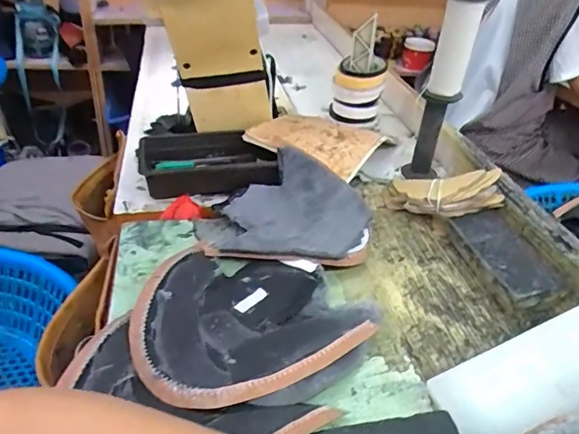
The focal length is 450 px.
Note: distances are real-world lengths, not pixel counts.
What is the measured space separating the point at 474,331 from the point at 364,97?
0.505 metres

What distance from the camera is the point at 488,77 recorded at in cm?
113.5

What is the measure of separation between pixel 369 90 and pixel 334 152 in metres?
0.217

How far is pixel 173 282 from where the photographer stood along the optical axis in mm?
502

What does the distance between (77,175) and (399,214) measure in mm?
873

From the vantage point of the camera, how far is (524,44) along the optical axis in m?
1.051

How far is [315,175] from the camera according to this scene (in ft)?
2.227

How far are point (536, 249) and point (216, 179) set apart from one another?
0.459m

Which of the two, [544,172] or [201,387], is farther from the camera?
[544,172]

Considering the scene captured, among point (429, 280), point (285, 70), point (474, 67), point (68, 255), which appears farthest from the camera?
point (285, 70)

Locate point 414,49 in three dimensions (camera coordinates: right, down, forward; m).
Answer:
(0.507, -0.681, 1.851)

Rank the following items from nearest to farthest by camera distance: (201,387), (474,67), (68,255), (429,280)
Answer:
(201,387) < (429,280) < (68,255) < (474,67)

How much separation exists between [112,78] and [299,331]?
1.778 m

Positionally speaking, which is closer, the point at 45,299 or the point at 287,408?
the point at 287,408

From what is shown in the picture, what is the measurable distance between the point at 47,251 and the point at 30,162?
0.397m

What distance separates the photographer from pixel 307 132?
75.6cm

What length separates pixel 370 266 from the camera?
23.36 inches

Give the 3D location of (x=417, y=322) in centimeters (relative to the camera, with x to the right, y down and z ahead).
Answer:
(14.9, 12.3, 52.8)

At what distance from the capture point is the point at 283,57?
1.305m

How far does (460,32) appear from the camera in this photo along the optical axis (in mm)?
617

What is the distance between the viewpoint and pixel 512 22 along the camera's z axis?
1054 mm

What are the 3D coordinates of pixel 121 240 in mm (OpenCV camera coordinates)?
(-221, 31, 596)

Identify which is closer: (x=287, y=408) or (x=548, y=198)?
(x=287, y=408)
